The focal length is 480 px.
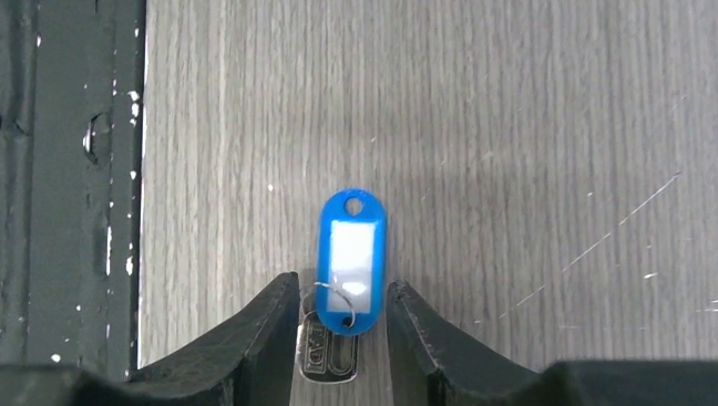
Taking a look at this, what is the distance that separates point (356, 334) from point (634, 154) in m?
0.111

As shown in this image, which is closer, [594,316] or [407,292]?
[407,292]

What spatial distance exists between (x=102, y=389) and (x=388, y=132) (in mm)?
137

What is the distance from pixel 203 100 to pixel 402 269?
3.62 inches

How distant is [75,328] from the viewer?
0.163 m

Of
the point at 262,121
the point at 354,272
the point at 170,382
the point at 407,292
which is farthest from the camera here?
the point at 262,121

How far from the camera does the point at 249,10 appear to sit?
174 millimetres

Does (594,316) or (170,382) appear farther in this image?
(594,316)

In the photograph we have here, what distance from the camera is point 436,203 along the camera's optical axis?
0.536 feet

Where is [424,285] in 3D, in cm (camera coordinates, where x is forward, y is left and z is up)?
(16.1, -2.2, -2.8)

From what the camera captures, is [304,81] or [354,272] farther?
[304,81]

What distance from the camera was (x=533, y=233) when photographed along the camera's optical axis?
16.1 centimetres

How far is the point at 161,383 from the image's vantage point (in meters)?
0.067

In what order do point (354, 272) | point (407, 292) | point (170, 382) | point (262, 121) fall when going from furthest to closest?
point (262, 121) > point (354, 272) > point (407, 292) > point (170, 382)

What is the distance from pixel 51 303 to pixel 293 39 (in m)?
0.127

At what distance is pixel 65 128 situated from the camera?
17.1 centimetres

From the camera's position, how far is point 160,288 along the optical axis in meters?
0.164

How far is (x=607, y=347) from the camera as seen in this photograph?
6.12 inches

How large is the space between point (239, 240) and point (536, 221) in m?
0.101

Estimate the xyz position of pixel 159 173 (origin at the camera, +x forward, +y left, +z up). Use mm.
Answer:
(169, 71, 10)

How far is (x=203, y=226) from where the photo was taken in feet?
0.545

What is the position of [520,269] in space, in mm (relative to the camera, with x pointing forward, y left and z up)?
(160, -54, -22)

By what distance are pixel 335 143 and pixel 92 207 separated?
8.9cm
